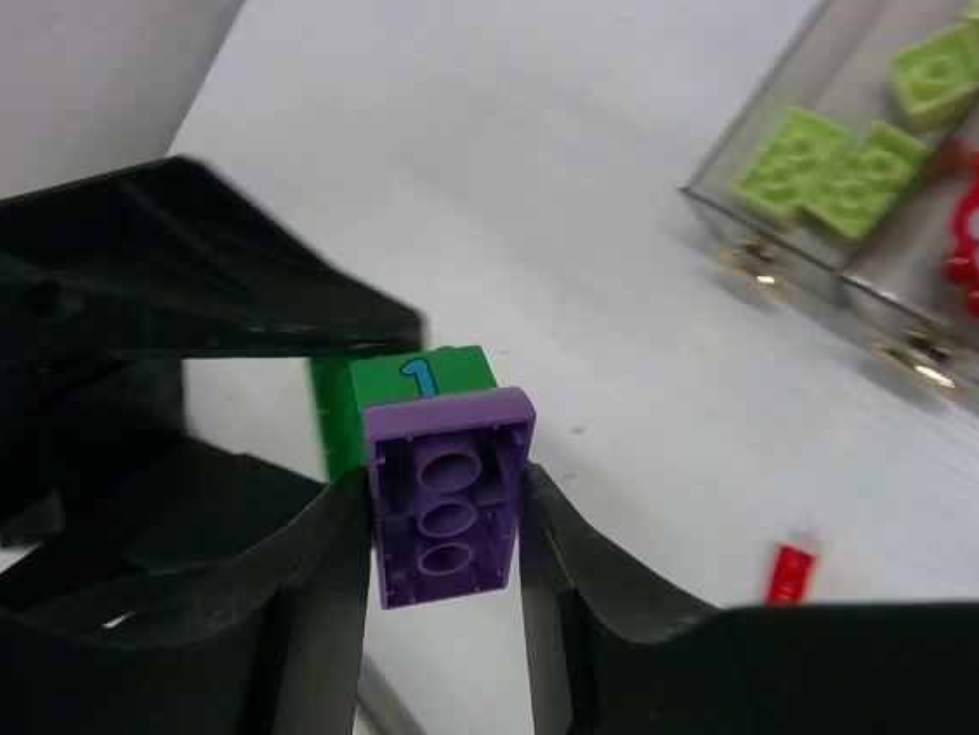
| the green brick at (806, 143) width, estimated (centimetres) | 3.2 |
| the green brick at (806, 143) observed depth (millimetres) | 328 |
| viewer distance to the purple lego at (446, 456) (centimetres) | 14.1 |
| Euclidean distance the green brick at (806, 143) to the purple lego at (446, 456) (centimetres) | 28.3 |
